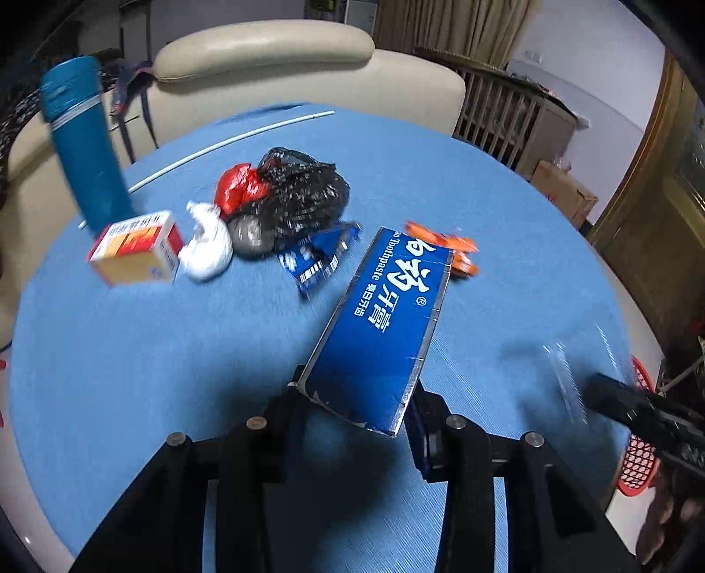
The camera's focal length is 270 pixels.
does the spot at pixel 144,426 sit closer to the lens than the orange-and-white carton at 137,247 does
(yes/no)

yes

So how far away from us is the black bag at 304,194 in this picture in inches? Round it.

about 8 inches

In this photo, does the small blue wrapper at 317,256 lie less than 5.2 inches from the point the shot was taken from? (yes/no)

no

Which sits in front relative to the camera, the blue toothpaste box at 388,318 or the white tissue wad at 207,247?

the blue toothpaste box

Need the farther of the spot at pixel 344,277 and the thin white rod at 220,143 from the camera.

the thin white rod at 220,143

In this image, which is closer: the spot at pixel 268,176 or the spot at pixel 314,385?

the spot at pixel 314,385

